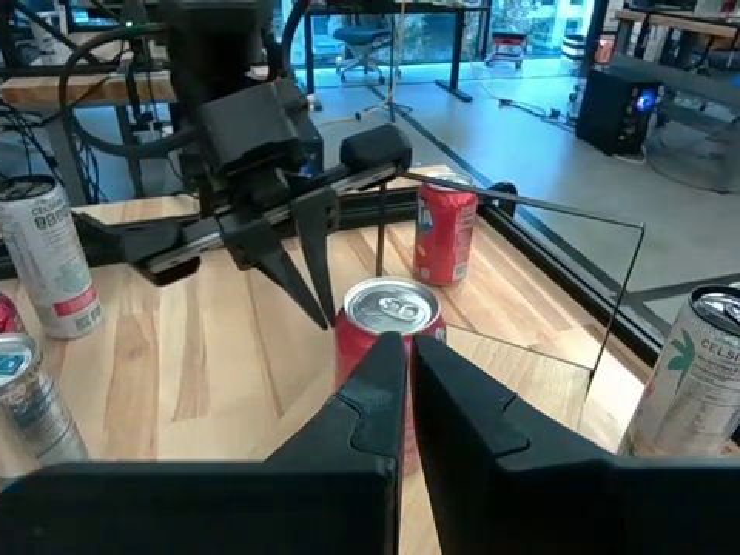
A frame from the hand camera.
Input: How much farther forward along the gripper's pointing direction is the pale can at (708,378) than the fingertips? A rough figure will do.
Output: 0.17 m
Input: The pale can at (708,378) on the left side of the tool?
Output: no
